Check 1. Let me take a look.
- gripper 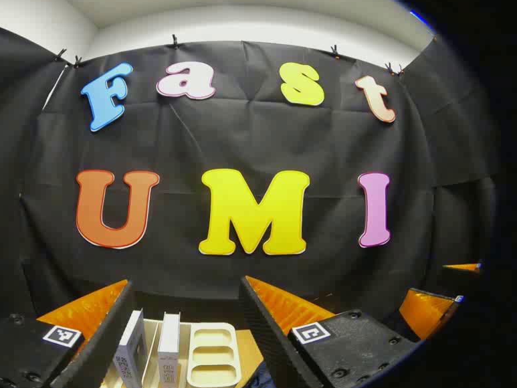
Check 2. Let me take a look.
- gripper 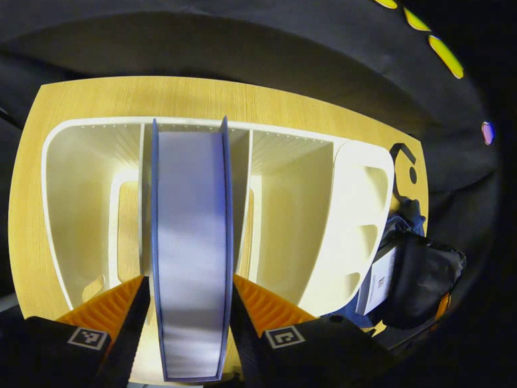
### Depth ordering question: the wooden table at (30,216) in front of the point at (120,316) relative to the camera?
No

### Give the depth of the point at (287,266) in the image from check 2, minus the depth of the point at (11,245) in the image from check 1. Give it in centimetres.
-6.5 cm

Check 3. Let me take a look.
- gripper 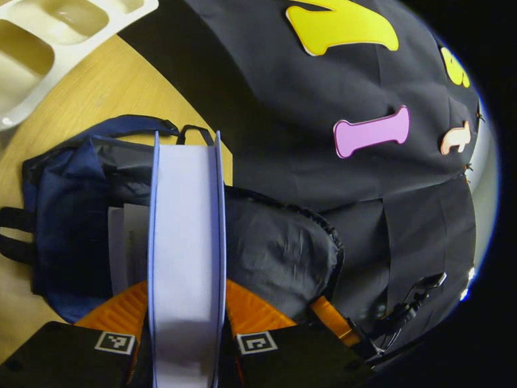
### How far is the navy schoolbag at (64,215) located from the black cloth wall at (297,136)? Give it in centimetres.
60.9 cm

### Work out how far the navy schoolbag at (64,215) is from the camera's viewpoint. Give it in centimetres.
16.3 cm

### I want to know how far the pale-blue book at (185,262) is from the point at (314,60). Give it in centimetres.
52.3 cm

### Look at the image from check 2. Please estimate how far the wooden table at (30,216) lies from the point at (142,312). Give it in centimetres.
30.2 cm

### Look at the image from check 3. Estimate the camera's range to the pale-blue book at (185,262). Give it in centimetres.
9.7 cm

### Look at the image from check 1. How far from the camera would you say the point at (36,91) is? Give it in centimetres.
37.0 cm

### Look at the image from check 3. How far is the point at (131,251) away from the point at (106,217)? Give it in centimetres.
5.8 cm

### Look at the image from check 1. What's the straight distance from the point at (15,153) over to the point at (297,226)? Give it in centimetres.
99.2 cm

